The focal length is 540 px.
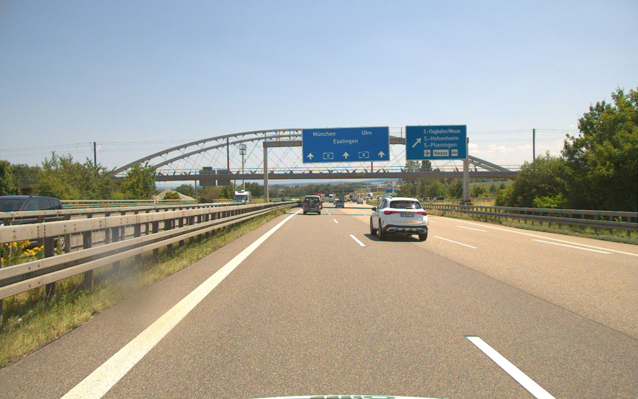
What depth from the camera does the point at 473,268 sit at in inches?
500

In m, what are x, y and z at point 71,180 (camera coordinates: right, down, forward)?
(-29.27, -1.74, 62.20)

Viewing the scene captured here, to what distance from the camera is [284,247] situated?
1743 cm

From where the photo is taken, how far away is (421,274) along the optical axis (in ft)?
37.9

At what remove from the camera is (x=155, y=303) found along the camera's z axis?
801cm

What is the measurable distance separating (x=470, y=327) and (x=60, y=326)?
5057 millimetres

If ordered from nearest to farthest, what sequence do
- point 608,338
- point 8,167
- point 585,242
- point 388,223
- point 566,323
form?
point 608,338 → point 566,323 → point 388,223 → point 585,242 → point 8,167

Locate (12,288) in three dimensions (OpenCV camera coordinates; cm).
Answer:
(-340, 96, 586)

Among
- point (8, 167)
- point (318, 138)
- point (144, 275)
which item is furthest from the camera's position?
point (318, 138)

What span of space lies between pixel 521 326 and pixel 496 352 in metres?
1.44

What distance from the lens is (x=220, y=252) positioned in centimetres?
1565

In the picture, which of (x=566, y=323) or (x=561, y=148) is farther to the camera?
(x=561, y=148)

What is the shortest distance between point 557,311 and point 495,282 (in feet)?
9.00

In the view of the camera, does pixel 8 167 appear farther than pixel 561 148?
Yes

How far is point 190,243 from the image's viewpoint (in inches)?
656

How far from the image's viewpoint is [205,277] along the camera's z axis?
1064 cm

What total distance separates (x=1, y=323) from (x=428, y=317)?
5.25 metres

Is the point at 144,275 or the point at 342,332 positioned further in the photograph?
the point at 144,275

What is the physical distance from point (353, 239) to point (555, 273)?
34.4 feet

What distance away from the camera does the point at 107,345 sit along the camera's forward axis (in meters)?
5.68

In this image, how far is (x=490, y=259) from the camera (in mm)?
14875

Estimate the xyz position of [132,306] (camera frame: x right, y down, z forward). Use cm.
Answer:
(-277, 151, 776)

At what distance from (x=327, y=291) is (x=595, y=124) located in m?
29.7
